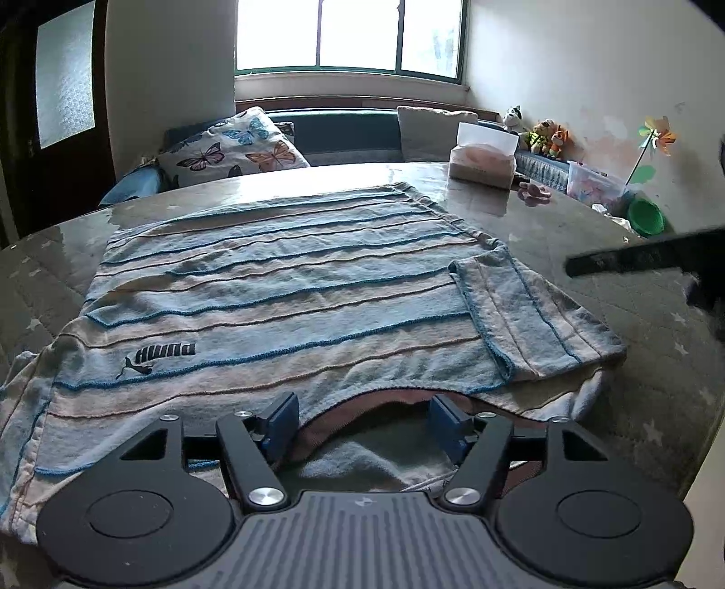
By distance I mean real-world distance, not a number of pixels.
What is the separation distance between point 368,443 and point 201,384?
0.333ft

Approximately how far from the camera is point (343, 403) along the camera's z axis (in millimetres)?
168

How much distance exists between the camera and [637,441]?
15.2 centimetres

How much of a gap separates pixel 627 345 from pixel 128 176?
5.629ft

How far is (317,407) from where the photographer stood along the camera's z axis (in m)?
0.171

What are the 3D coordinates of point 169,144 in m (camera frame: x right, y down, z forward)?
(-1.106, -0.981, 1.487)

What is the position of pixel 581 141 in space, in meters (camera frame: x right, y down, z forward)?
(1.444, -1.187, 1.686)

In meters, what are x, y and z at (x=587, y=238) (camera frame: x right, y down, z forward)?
(0.330, -0.120, 0.413)

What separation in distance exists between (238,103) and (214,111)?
0.396 metres

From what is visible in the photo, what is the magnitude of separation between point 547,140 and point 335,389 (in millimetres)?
2506

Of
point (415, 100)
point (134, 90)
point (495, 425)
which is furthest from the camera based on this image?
point (415, 100)

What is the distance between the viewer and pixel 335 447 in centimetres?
15.1

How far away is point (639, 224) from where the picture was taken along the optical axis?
1.350 metres

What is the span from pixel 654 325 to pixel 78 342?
1.665 feet

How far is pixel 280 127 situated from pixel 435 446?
184.6 cm

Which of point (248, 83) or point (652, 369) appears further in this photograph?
point (248, 83)

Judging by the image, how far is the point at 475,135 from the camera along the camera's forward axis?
0.560m

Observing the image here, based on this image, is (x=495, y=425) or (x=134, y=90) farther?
(x=134, y=90)

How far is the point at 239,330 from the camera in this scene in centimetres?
22.0

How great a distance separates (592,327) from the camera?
0.750 ft

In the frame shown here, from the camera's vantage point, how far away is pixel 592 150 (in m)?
1.636

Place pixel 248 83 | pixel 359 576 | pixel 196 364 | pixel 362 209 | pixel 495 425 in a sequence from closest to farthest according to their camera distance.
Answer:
1. pixel 359 576
2. pixel 495 425
3. pixel 196 364
4. pixel 362 209
5. pixel 248 83

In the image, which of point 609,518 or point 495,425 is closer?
point 609,518
